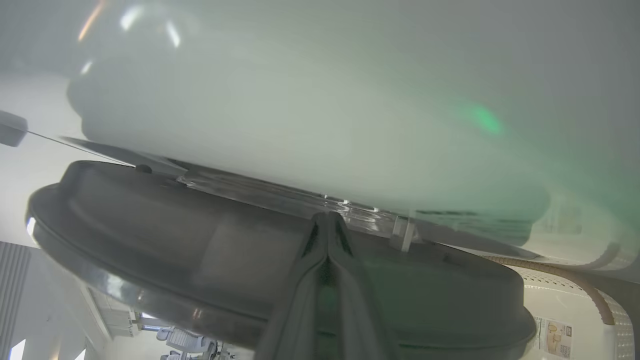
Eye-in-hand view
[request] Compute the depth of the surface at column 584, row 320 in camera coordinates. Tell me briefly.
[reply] The depth of the surface at column 584, row 320 is 0.335 m.
